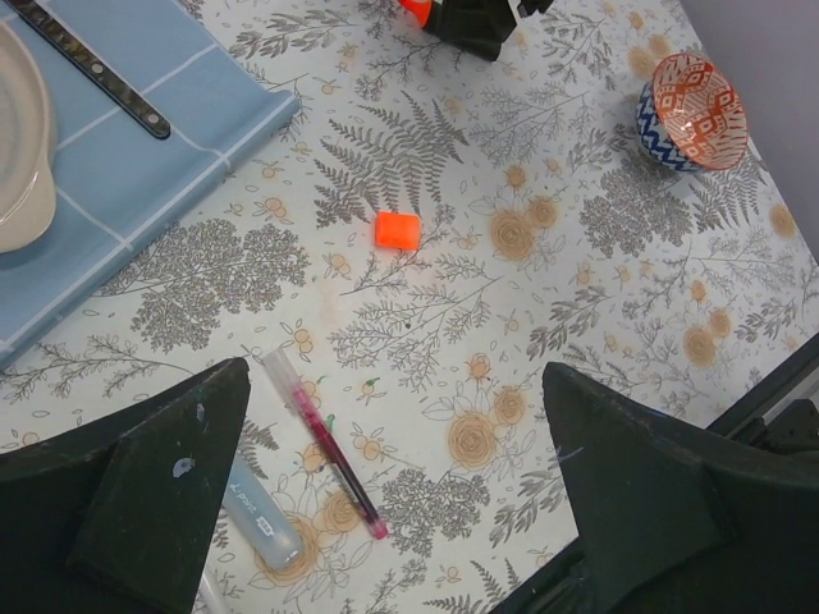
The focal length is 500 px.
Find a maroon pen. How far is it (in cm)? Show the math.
Position in the image: (321, 443)
Endpoints: (269, 353), (382, 537)
Apparent span = sqrt((382 - 269)**2 + (537 - 353)**2) = 216 px
True span ~ 14.1 cm
Depth = focal length * true span / apparent span = 500 * 14.1 / 216 = 32.6 cm
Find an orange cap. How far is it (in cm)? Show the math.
Position in the image: (398, 232)
Endpoints: (373, 228), (420, 234)
Apparent span = sqrt((420 - 373)**2 + (234 - 228)**2) = 47 px
True span ~ 3.5 cm
Depth = focal length * true span / apparent span = 500 * 3.5 / 47 = 37.2 cm
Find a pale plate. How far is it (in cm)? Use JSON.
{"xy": [21, 155], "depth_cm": 28.5}
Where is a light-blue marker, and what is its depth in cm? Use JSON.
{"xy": [264, 519], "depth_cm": 29.7}
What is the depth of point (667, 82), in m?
0.49
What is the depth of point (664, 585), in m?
0.08
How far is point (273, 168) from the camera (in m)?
0.36
